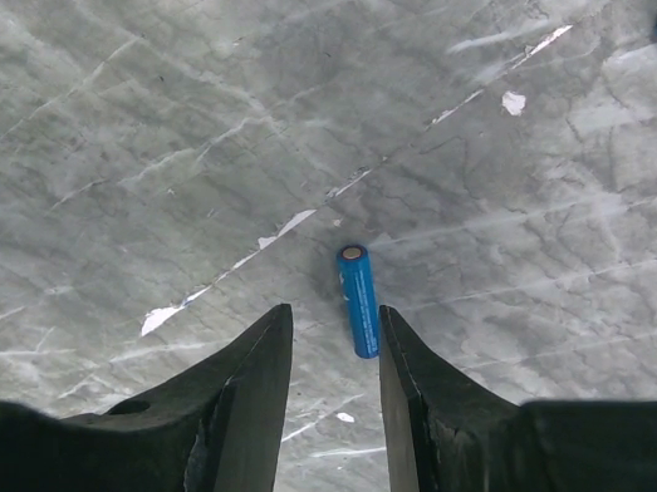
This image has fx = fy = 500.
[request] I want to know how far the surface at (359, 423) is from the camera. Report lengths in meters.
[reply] 0.211
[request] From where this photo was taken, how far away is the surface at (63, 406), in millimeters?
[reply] 217
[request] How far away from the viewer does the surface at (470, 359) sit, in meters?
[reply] 0.185
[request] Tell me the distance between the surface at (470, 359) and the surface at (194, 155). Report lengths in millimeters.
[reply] 123
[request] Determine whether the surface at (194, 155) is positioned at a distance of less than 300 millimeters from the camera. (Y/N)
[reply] Y
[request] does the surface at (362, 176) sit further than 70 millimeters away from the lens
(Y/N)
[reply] Y
